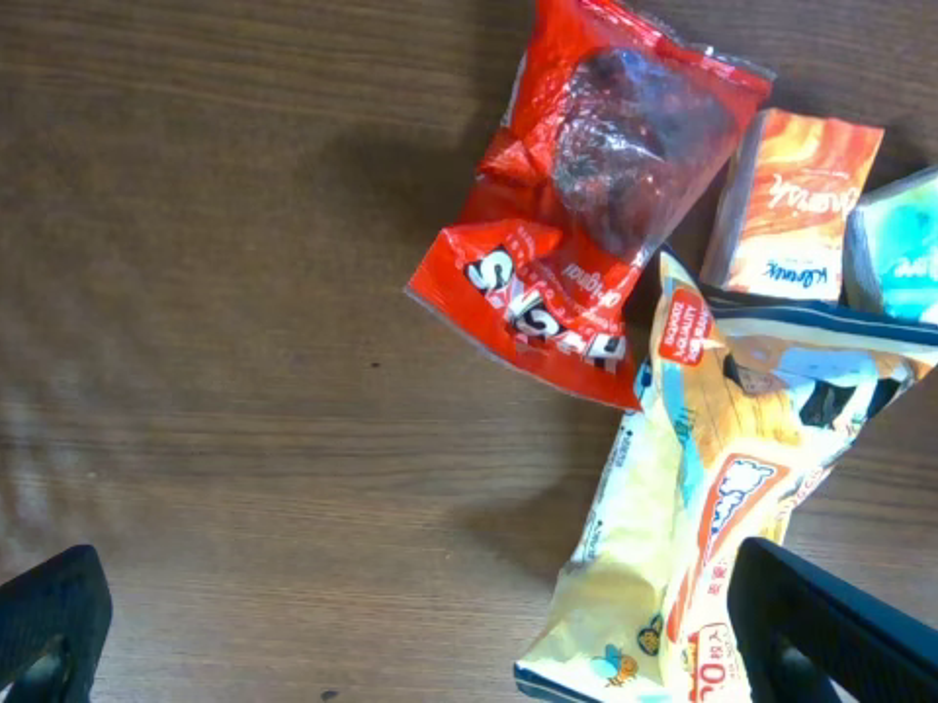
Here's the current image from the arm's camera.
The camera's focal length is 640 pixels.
If the yellow snack bag @ (770, 373) must end up exactly halfway across the photo, which way does it travel, left or right?
(1) right
(2) left
=> 2
To slide the translucent teal packet @ (919, 250) away from the red snack packet @ (632, 108), which way do I push it, left or right, from the camera's view?
(1) right
(2) left
=> 1
If this image were projected onto a thin screen and watched from behind the screen, would the red snack packet @ (632, 108) appear to the left or right of the orange packet @ (802, 163)?
(1) left
(2) right
=> 2
Which side of the orange packet @ (802, 163) do I nudge, right or left, so it ends up closer to the middle of the image?
(1) left
(2) right
=> 2
If the robot shifts sideways to the camera's right, does it go away from or toward the translucent teal packet @ (919, 250)?
(1) away from
(2) toward
=> 2
